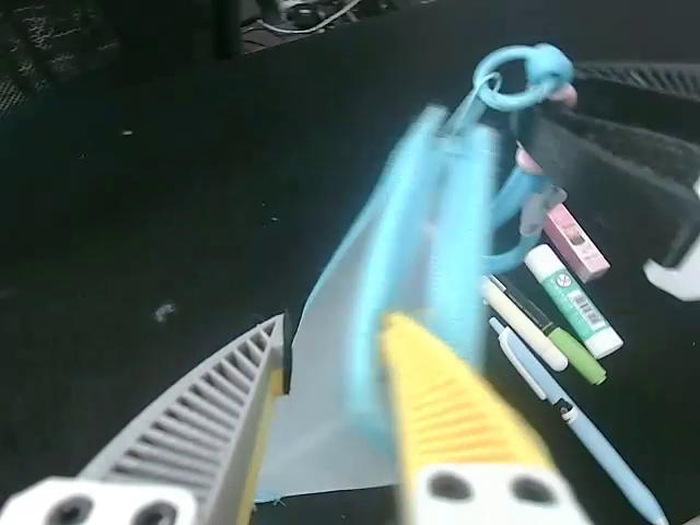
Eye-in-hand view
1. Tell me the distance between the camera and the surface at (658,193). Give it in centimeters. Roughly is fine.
15 centimetres
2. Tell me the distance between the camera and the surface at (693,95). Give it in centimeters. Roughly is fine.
19 centimetres
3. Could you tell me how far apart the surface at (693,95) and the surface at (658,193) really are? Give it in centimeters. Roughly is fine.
7 centimetres
